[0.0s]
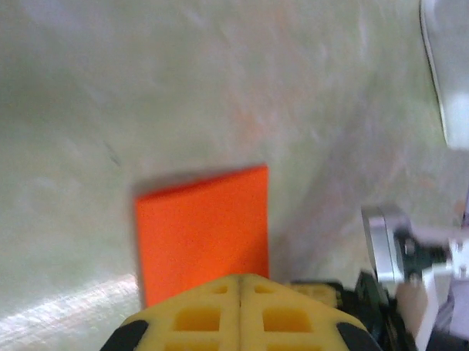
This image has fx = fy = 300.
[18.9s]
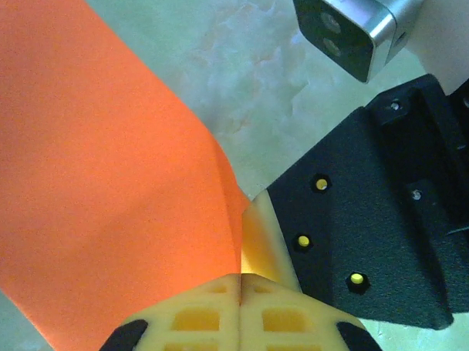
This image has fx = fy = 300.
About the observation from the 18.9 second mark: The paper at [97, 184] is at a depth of five inches.
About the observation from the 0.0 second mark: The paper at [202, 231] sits seven inches from the camera.
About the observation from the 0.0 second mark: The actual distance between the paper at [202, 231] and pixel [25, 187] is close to four inches.
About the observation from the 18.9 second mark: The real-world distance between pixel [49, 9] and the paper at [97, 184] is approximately three inches.
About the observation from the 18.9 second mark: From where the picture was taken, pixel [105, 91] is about six inches away.
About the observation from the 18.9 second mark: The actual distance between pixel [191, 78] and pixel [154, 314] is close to five inches.
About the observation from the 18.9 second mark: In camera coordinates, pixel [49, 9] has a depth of six inches.
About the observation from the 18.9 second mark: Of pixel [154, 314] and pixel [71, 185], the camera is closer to pixel [154, 314].
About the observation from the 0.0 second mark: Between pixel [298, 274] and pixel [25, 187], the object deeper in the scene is pixel [298, 274].
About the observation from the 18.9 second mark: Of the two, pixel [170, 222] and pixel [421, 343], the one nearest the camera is pixel [170, 222].
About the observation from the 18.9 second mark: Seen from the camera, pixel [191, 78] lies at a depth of six inches.
